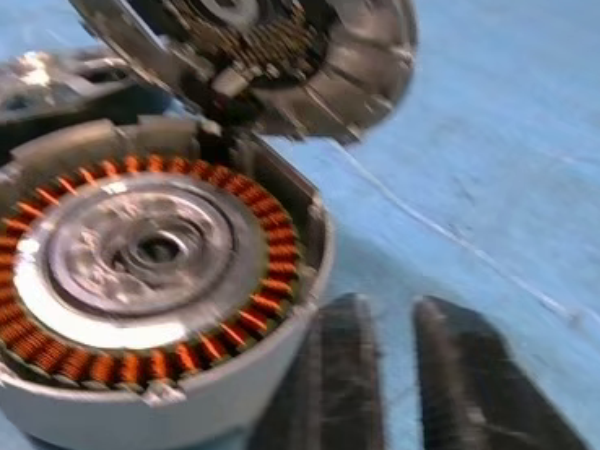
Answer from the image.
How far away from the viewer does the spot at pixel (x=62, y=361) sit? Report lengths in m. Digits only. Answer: 0.140
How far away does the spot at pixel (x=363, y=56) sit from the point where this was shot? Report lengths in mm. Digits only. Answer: 141
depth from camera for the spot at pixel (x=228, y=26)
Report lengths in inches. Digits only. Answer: 6.2
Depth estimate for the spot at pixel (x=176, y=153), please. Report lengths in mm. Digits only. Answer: 193
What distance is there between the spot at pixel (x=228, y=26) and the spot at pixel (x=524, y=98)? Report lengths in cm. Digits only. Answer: 15.6
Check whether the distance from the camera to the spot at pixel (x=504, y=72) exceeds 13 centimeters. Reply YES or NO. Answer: YES
